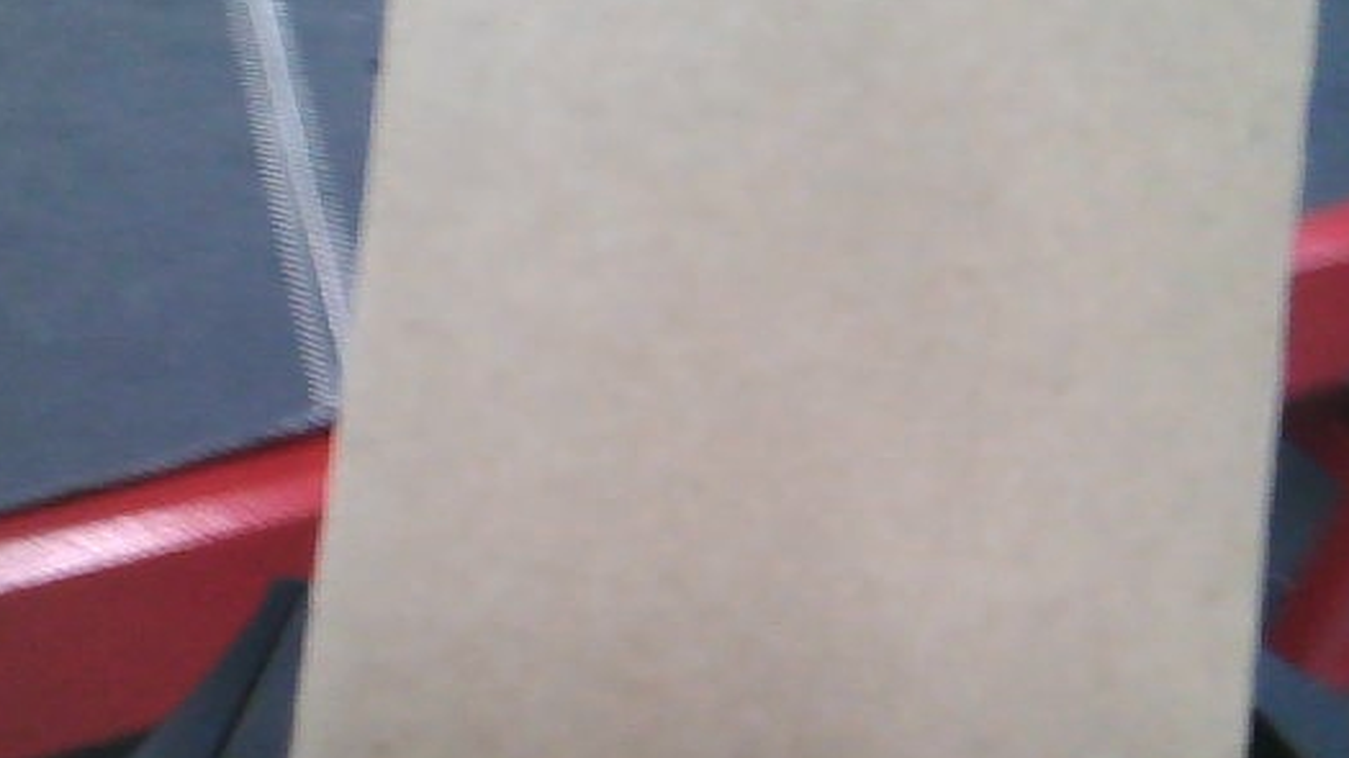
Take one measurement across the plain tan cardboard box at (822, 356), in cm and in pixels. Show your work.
Physical size ≈ 5.5 cm
Endpoints: (361, 313), (1277, 400)
Size in the image = √((1277 − 361)² + (400 − 313)²) = 920 px
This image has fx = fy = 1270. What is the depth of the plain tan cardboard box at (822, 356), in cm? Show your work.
Distance = focal length × physical size / size in the image = 1270 × 5.5 / 920 = 7.6 cm
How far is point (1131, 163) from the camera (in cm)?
7.6
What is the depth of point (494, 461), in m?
0.074
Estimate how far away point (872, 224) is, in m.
0.075
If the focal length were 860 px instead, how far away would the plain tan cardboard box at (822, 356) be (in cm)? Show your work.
Distance = focal length × physical size / size in the image = 860 × 5.5 / 920 = 5.1 cm
